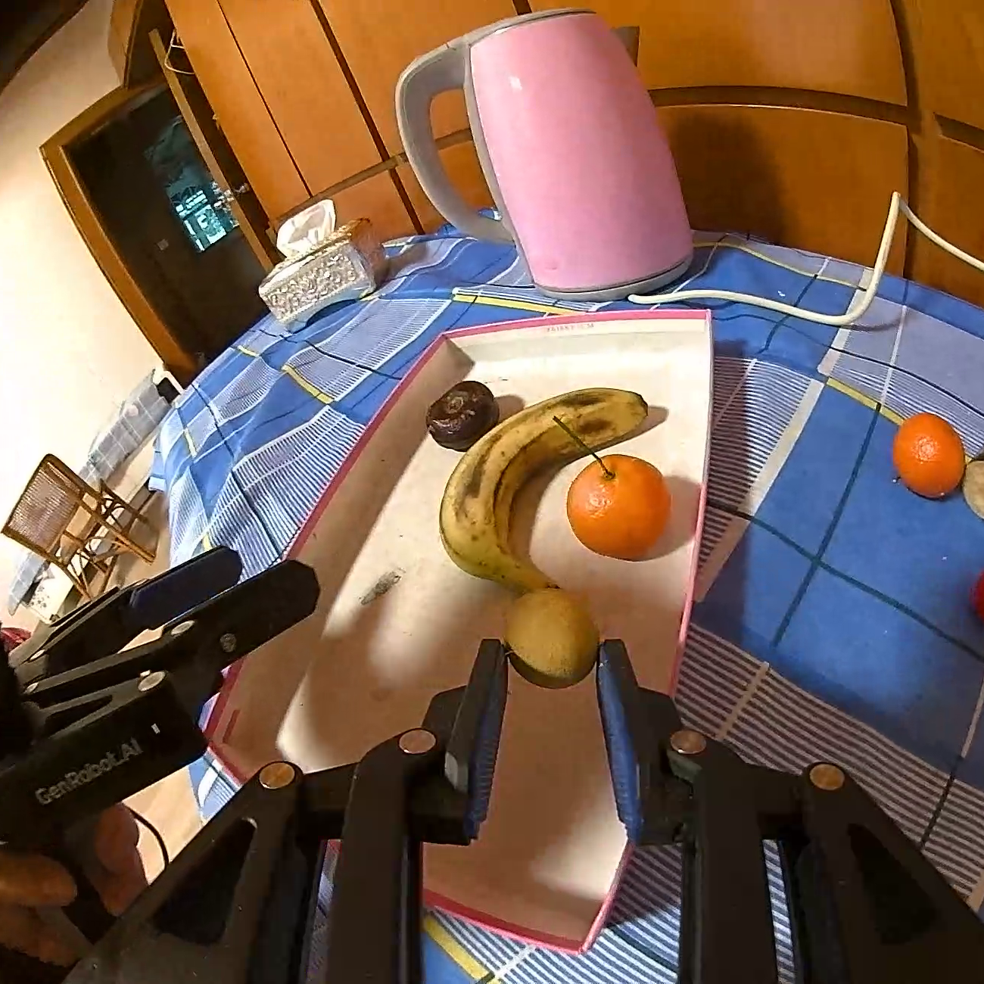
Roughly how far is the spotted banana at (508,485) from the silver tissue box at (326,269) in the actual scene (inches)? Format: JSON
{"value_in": 20.8}
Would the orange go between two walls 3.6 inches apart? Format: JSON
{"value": true}
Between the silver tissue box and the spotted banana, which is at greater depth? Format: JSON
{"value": "silver tissue box"}
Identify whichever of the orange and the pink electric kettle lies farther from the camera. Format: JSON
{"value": "pink electric kettle"}
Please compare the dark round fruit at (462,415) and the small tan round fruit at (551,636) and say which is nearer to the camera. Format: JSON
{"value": "small tan round fruit"}
